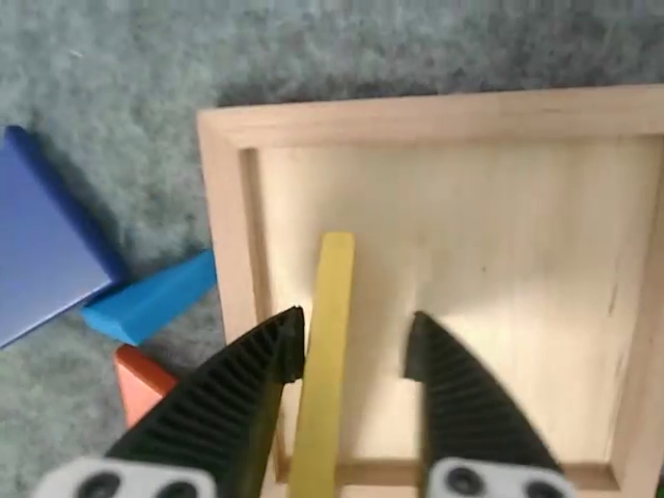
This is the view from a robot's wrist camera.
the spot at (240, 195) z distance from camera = 12 cm
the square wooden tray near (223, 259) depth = 13 cm
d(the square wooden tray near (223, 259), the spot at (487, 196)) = 7 cm
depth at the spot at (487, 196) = 12 cm
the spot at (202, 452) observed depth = 8 cm
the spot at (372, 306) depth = 13 cm
